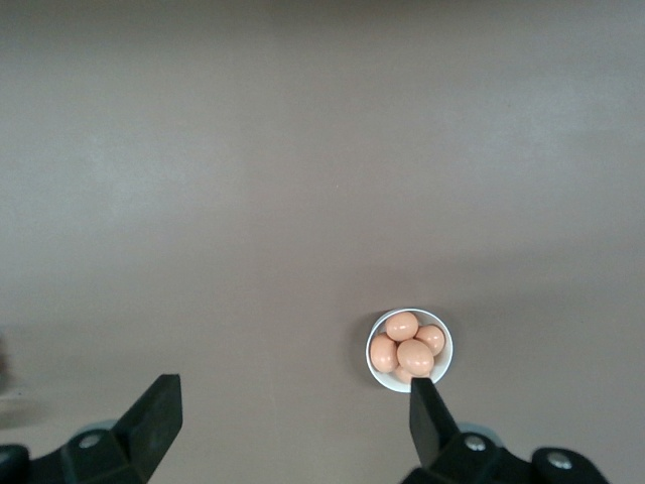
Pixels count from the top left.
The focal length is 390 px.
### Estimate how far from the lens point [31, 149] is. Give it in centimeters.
52.8

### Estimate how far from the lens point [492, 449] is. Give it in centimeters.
10.2

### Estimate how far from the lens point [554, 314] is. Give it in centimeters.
57.5

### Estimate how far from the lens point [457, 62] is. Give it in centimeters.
53.3

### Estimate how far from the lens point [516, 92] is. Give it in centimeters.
54.0

